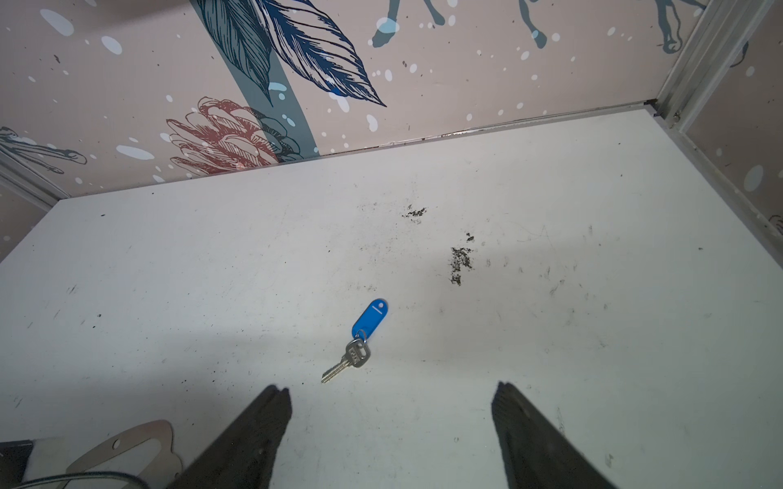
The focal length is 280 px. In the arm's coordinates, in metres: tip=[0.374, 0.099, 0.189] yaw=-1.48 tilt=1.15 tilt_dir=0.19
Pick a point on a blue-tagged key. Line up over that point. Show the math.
Blue-tagged key: pixel (359, 342)
Going straight down, the gripper lands at: (433, 441)
Error right in the image ~ -0.069 m
Error up in the image ~ 0.081 m
Image right, in the arm's axes = (cos(yaw), sin(yaw)) = (cos(-1.48), sin(-1.48)) = (0.091, -0.996)
Image up, in the arm's axes = (-sin(yaw), cos(yaw)) = (0.996, 0.091)
Move = error right * image right + error up * image up = -0.069 * (0.091, -0.996) + 0.081 * (0.996, 0.091) = (0.074, 0.076) m
New position = tip + move = (0.374, 0.099) + (0.074, 0.076) = (0.448, 0.175) m
Length of the move = sqrt(0.074**2 + 0.076**2) = 0.106 m
Lined up to begin with (within 0.02 m)? 0.106 >= 0.02, so no
